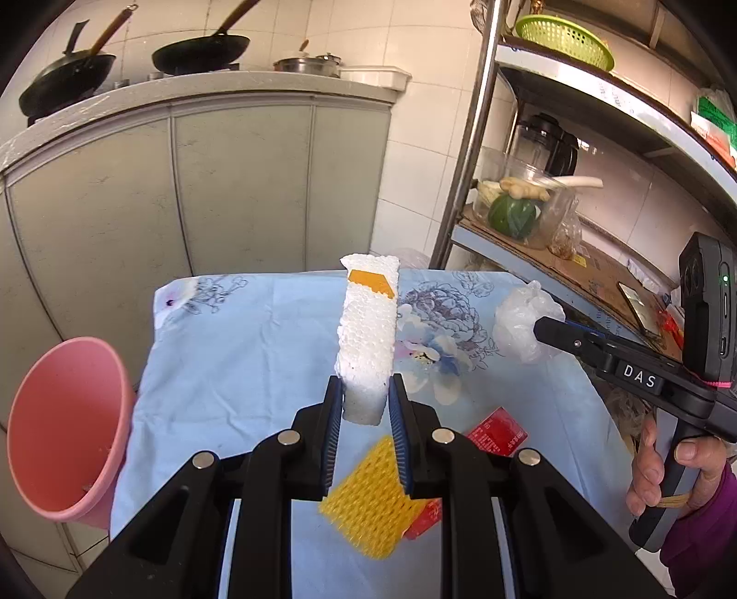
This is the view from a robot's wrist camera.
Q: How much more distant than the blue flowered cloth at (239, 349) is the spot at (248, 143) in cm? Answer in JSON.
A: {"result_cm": 28.5}
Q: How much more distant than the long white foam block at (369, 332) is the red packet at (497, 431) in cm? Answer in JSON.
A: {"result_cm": 7.7}
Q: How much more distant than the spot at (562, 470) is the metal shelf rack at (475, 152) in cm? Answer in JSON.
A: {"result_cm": 24.5}
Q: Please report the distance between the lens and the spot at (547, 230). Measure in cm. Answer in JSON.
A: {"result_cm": 48.6}
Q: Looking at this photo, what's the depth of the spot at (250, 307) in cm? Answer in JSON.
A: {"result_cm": 30.5}
